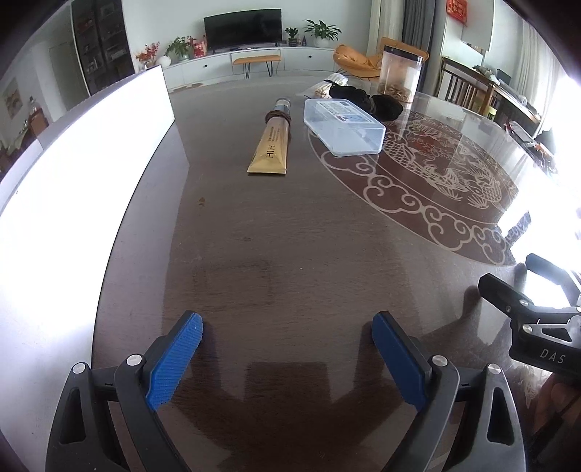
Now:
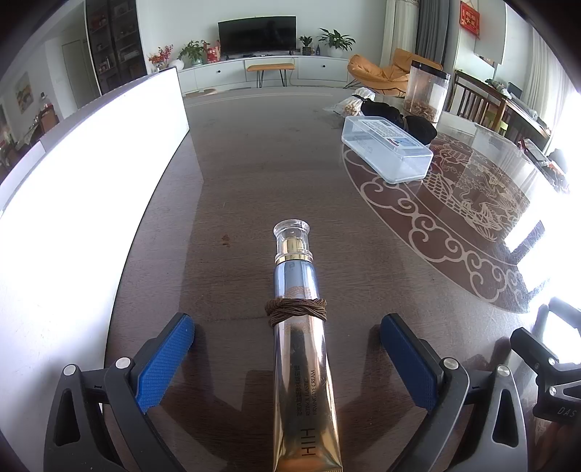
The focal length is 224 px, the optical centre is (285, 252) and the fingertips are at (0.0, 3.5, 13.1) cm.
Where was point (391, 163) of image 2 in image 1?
[337, 137]
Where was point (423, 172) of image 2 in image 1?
[377, 143]
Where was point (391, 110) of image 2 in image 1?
[359, 92]
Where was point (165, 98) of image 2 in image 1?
[150, 95]
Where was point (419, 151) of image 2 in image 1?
[368, 125]
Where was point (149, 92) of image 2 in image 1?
[135, 90]
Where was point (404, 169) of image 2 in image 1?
[352, 141]
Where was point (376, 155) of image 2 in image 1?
[325, 132]
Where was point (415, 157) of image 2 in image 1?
[364, 130]
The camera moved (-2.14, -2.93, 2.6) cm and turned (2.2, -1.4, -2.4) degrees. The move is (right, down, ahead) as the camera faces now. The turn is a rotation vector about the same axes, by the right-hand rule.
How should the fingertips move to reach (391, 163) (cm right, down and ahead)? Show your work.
Match in image 1: (337, 137)
Lens distortion: too large to triangulate
Depth ≈ 17.4 cm
Right of the camera ≈ 9.6 cm
Down from the camera ≈ -8.0 cm
Offset = (right, down, depth) - fingertips = (9.6, -8.0, 17.4) - (0.0, 3.5, 13.1) = (9.6, -11.5, 4.3) cm
Between the fingers? no
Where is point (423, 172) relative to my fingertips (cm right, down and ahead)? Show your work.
Match in image 1: (377, 143)
Lens distortion: too large to triangulate
Depth ≈ 18.4 cm
Right of the camera ≈ 14.0 cm
Down from the camera ≈ -8.0 cm
Offset = (right, down, depth) - fingertips = (14.0, -8.0, 18.4) - (0.0, 3.5, 13.1) = (14.0, -11.5, 5.3) cm
Between the fingers? no
